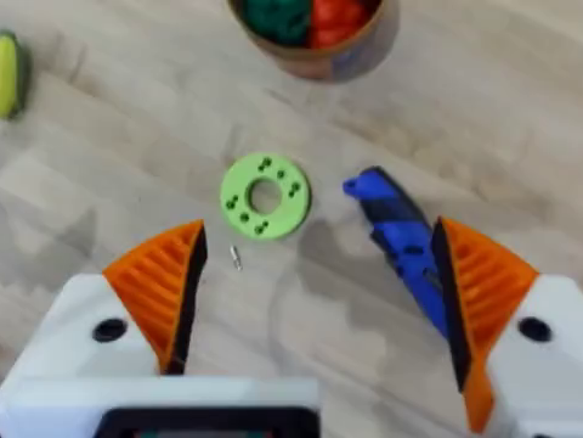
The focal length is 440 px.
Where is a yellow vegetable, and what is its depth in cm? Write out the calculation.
Pixel: (1, 73)
Endpoints: (3, 32), (3, 118)
Span in pixels = 118 - 32 = 86 px
Actual span ≈ 8.9 cm
Depth = focal length * actual span / span in pixels = 440 * 8.9 / 86 = 45.5 cm
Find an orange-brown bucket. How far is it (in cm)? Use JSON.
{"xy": [312, 38], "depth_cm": 41.1}
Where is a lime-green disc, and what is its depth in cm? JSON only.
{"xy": [266, 196], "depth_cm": 46.0}
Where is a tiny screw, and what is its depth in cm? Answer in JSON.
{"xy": [236, 258], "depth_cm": 46.3}
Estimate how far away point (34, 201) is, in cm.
48.6
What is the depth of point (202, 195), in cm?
46.8
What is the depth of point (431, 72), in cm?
44.9
